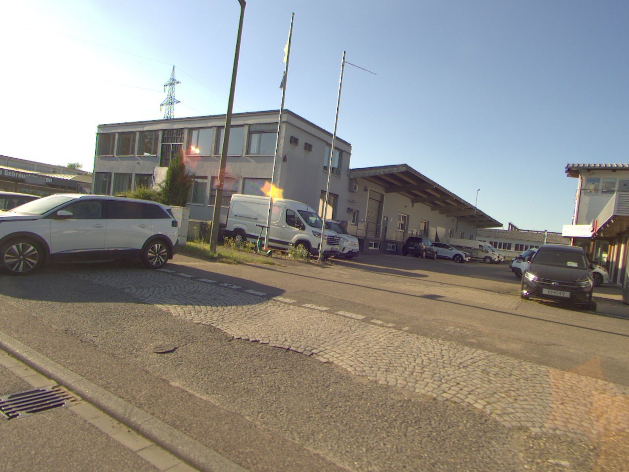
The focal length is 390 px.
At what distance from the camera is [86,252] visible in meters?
8.43

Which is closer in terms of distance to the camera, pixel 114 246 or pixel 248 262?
pixel 114 246

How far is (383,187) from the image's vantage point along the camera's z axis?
34466mm

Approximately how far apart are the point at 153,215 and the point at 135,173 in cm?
2284

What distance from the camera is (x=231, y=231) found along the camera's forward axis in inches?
753

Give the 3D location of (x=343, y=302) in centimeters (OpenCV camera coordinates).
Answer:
(62, 135, 810)

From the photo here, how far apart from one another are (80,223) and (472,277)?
15187mm

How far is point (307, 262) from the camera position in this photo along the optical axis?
49.7ft

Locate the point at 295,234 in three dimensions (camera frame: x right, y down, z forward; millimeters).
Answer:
(-799, -51, 17065)

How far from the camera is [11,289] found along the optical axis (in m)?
6.56

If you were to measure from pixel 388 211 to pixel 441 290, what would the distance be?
2477cm

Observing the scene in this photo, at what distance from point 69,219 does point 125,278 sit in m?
1.56

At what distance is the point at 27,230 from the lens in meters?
7.56

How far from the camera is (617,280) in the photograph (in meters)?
20.2

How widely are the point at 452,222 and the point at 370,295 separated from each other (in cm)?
5021

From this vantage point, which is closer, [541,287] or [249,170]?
[541,287]

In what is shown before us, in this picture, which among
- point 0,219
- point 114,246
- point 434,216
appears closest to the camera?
point 0,219

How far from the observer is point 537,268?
35.8 ft

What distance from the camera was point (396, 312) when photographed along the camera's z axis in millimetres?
7585

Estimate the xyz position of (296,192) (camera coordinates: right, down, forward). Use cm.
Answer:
(-109, -255, 2378)

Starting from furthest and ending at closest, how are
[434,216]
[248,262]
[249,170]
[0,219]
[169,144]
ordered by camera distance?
1. [434,216]
2. [169,144]
3. [249,170]
4. [248,262]
5. [0,219]

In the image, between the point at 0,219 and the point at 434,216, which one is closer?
the point at 0,219

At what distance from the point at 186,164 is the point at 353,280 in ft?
62.2
